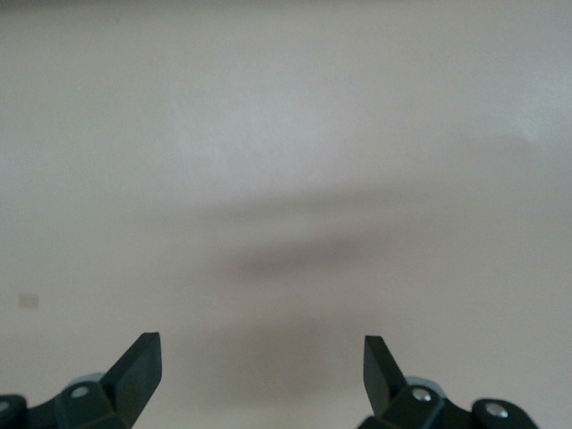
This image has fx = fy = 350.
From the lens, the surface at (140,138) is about 52.1 cm away.
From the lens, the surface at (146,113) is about 51.7 cm away.
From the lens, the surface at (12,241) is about 53.3 cm away.
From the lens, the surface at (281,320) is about 57.5 cm away.
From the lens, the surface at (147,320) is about 56.3 cm away.
